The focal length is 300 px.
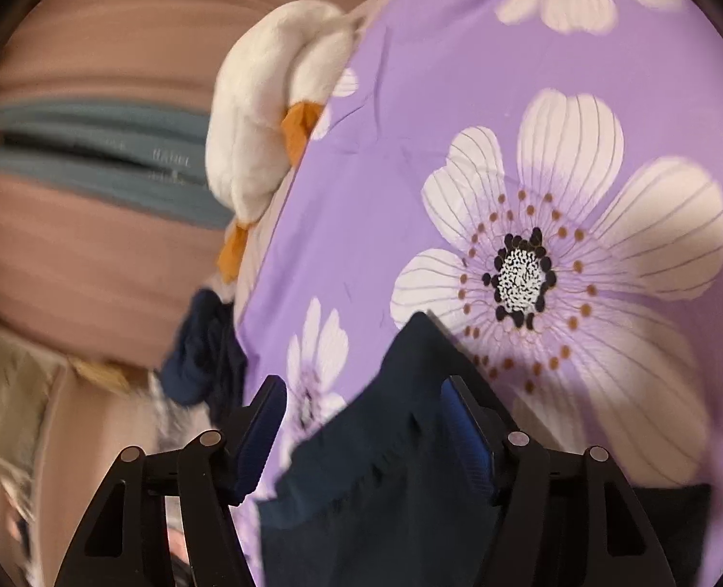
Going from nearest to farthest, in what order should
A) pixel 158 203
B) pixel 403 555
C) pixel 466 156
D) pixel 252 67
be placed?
pixel 403 555, pixel 466 156, pixel 252 67, pixel 158 203

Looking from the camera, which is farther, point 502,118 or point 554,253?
point 502,118

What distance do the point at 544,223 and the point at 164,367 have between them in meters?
0.850

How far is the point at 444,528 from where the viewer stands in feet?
0.401

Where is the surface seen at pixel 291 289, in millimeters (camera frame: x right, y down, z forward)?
(-115, -7, 480)

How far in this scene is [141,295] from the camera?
46.81 inches

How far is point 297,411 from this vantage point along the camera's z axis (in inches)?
14.53

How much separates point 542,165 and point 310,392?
0.333 m

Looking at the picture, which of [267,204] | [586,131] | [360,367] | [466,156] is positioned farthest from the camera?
[267,204]

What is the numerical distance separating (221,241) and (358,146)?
103.3cm

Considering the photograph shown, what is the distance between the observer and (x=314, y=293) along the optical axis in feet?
1.325

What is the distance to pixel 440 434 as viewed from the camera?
0.515 ft

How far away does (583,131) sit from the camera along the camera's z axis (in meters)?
0.113

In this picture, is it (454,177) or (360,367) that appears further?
(360,367)

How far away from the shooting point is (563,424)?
0.102m

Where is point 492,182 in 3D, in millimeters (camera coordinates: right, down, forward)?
(86, -74, 173)

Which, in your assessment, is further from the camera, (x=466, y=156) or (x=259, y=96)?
(x=259, y=96)

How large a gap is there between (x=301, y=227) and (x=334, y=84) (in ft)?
0.790

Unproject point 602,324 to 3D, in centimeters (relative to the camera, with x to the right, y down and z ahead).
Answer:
(10.6, 1.2, 9.8)

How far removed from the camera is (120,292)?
1124 mm

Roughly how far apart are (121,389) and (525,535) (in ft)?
6.673

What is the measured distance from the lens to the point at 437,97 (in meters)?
0.243

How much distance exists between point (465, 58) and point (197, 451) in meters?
0.348
